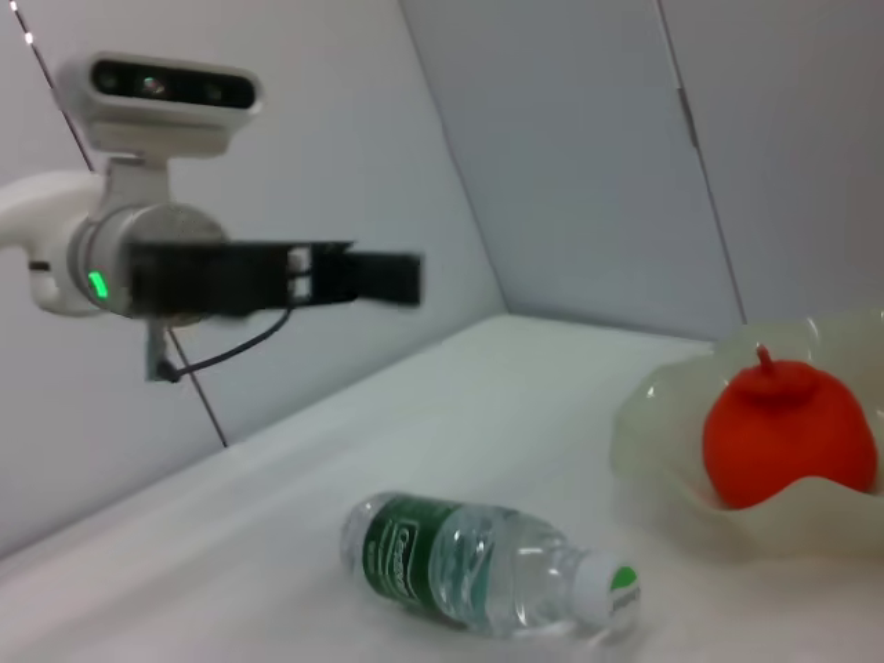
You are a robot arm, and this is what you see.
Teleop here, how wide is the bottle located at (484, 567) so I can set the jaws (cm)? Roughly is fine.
I'd put it at 6 cm.

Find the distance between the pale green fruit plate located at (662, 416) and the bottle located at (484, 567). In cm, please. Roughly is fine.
Just about 16 cm.

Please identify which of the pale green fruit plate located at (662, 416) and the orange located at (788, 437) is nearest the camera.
The orange is in front.

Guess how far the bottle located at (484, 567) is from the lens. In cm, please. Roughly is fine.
40 cm, roughly.

